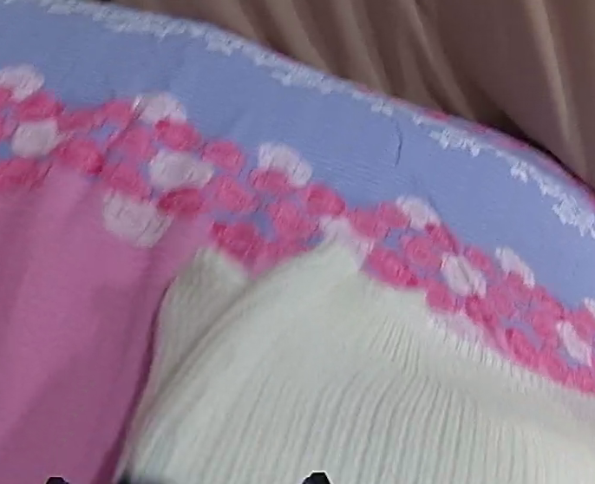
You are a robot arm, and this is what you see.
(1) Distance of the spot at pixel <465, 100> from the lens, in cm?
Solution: about 56.5 cm
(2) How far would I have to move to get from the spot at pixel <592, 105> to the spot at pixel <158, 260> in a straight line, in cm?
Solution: about 48.5 cm
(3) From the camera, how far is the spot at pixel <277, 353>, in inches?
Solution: about 6.5 in
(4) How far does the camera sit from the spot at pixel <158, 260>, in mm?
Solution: about 217 mm
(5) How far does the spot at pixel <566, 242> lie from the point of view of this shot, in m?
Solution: about 0.425 m
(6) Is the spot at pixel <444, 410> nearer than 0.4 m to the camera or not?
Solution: yes
